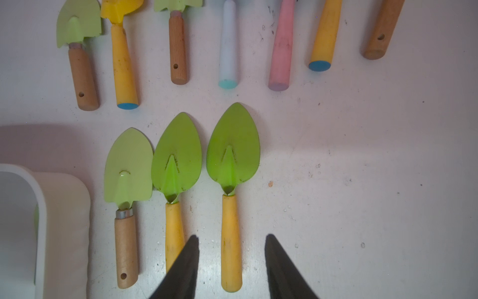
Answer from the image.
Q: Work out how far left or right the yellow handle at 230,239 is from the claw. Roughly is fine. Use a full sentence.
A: To line the gripper up with the yellow handle at 230,239, it needs to move 1mm to the left.
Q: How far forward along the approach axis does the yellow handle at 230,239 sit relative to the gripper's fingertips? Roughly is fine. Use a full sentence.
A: Along the gripper's pointing direction, the yellow handle at 230,239 lies ahead of the fingertips by 67mm.
